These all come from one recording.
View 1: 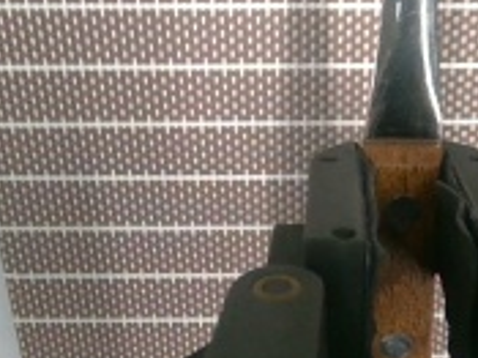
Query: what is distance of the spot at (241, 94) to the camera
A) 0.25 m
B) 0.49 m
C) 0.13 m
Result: C)
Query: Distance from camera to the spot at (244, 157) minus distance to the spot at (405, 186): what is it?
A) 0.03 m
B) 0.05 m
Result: B)
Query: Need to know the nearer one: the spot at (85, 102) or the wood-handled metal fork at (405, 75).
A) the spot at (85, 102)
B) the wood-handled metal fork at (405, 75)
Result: B)
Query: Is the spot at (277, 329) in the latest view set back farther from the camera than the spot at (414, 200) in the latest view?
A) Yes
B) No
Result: B)
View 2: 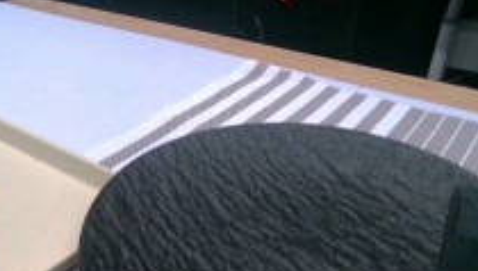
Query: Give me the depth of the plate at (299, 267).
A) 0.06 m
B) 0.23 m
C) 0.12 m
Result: B)
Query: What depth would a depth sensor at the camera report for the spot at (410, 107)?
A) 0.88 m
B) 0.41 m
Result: B)
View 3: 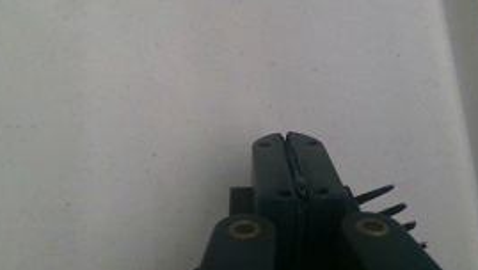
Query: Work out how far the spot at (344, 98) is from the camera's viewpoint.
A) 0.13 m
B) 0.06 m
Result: A)
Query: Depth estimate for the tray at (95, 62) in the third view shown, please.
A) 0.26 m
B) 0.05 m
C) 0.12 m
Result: C)
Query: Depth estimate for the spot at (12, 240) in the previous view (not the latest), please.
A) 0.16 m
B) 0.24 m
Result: B)
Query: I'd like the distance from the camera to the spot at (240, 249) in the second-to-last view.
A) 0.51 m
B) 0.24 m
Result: B)
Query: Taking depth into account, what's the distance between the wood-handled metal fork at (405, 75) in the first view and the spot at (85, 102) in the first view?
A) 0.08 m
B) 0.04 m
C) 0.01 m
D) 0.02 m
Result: A)
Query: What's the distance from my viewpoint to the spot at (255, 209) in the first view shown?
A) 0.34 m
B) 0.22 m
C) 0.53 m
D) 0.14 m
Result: D)
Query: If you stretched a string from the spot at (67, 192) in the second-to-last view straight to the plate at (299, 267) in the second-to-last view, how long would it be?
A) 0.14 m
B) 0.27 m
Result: A)
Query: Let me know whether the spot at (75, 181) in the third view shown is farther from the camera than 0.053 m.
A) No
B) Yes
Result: B)
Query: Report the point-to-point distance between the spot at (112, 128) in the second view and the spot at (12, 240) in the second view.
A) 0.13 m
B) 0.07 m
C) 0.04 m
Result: A)
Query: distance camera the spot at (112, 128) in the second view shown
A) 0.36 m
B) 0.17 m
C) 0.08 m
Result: A)
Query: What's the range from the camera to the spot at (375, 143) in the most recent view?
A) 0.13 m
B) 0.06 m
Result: A)
